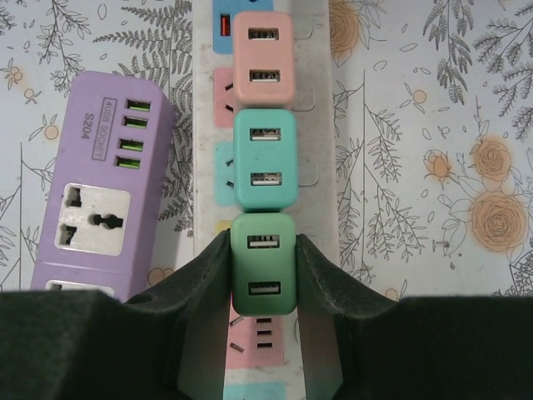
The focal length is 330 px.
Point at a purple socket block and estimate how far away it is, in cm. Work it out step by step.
Position in the image: (87, 154)
Edge pixels: (89, 283), (128, 77)
Span in pixels = √((128 - 89)² + (283 - 77)²) = 210 px
Actual span ≈ 11.0 cm
Depth = focal length · actual span / span in pixels = 330 · 11.0 / 210 = 17.3 cm
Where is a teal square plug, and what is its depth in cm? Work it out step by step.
Position in the image: (265, 143)
Edge pixels: (265, 109), (265, 211)
Span in pixels = 211 - 109 = 102 px
Actual span ≈ 4.1 cm
Depth = focal length · actual span / span in pixels = 330 · 4.1 / 102 = 13.3 cm
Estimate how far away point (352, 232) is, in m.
0.208
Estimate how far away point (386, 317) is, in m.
0.039
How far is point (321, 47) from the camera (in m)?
0.184
